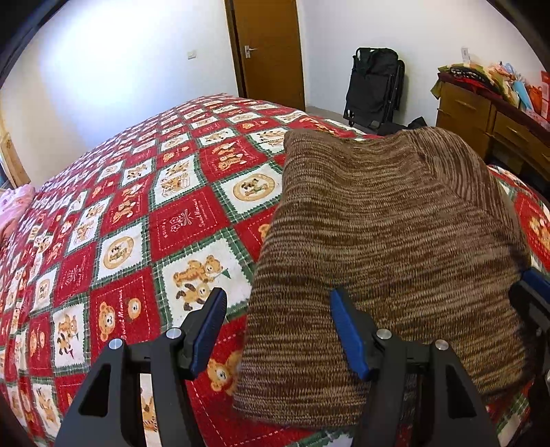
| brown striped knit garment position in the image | (385, 248) |
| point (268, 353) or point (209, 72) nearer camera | point (268, 353) |
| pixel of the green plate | not in view |
